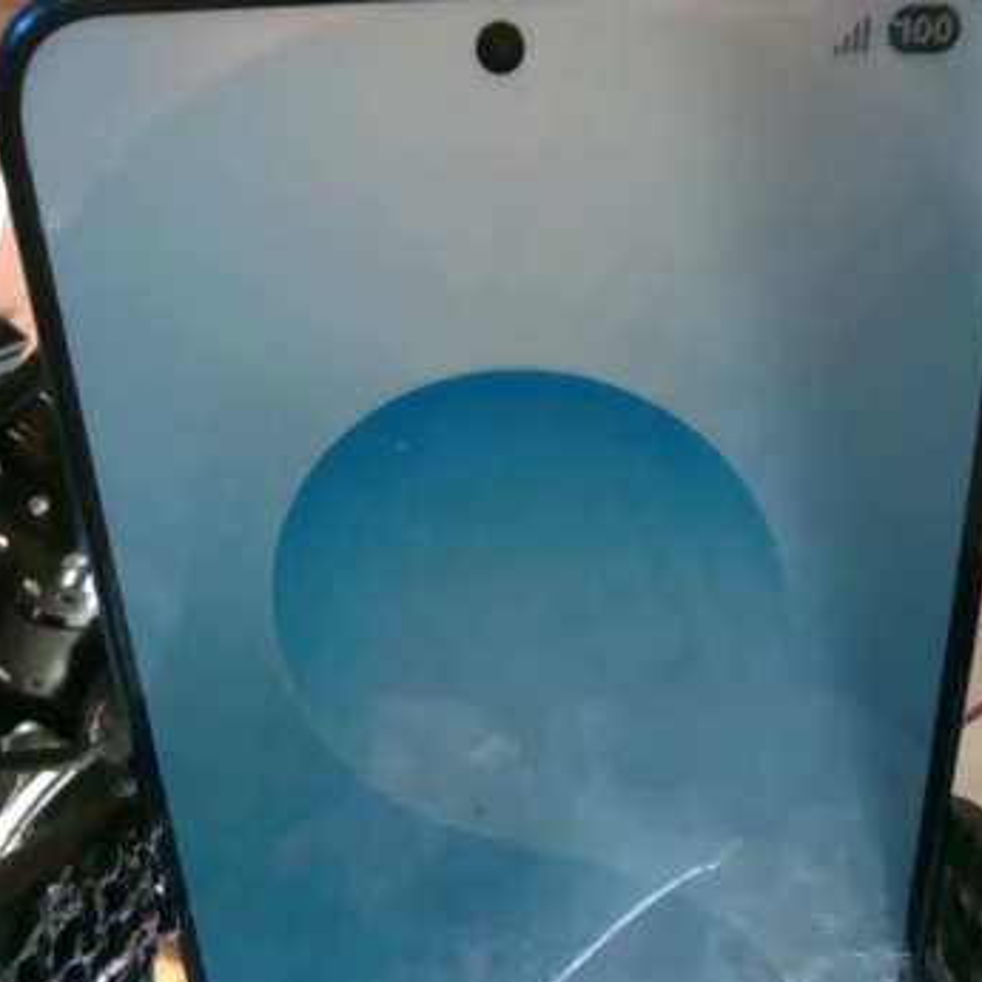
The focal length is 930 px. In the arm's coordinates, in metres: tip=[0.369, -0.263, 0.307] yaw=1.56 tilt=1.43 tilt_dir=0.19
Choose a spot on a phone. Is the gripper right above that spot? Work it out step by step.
Phone: pixel (528, 280)
Going straight down, the gripper lands at: (535, 841)
Offset right in the image ≈ 0.044 m
Offset up in the image ≈ 0.011 m
Image right, in the arm's axes = (cos(yaw), sin(yaw)) = (cos(1.56), sin(1.56)) = (0.011, 1.000)
Image up, in the arm's axes = (-sin(yaw), cos(yaw)) = (-1.000, 0.011)
Move = offset right × image right + offset up × image up = 0.044 × (0.011, 1.000) + 0.011 × (-1.000, 0.011) = (-0.011, 0.044) m
New position = tip + move = (0.369, -0.263) + (-0.011, 0.044) = (0.358, -0.219) m
Distance to move = √((-0.011)² + 0.044²) = 0.045 m
Lined up (within 0.02 m)? 0.045 ≥ 0.02, so no
